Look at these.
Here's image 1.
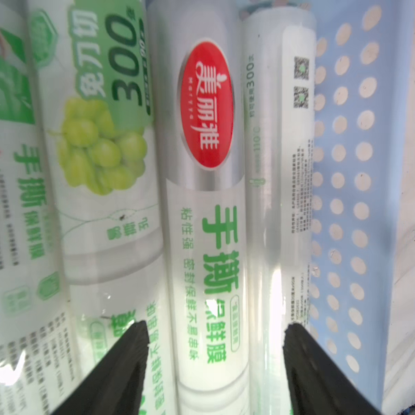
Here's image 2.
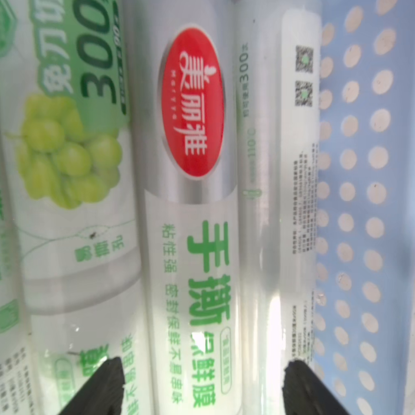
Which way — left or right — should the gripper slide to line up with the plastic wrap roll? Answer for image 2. Right.
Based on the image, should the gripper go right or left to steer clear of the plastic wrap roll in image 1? Left.
